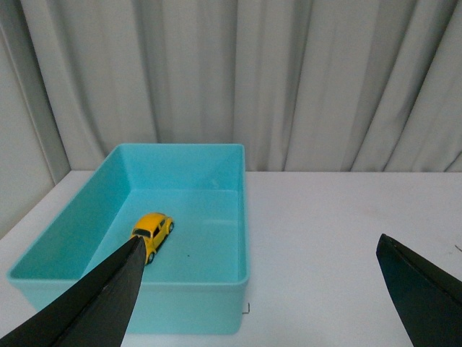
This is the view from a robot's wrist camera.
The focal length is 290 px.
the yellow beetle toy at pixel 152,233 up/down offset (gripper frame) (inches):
down by 7.8
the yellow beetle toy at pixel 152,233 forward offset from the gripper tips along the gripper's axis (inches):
9.2
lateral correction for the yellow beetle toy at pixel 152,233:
left
